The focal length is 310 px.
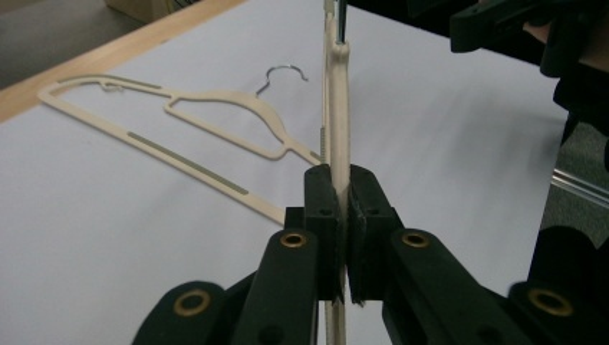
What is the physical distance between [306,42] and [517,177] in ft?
1.046

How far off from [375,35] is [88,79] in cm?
39.1

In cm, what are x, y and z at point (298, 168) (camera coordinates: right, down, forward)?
(-0.7, -0.4, 30.4)

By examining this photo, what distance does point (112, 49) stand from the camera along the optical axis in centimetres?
45.7

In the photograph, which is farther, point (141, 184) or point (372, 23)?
point (372, 23)

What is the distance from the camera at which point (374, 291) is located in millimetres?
76

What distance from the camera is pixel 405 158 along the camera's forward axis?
1.038 feet

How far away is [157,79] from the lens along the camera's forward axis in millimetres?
384

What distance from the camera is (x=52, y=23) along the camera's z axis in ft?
5.304

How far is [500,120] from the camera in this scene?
357 mm

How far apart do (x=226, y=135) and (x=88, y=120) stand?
15.0cm

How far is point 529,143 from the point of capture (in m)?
0.335

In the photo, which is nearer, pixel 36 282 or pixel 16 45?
pixel 36 282

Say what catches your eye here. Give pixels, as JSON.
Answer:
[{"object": "thin hanger", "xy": [338, 107]}]

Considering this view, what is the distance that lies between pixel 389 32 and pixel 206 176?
0.360 metres

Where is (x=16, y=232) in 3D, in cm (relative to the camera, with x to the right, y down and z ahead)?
(-23.5, 4.9, 25.2)

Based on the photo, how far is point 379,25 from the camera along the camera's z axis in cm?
48.8

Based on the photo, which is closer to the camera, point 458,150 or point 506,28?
point 506,28
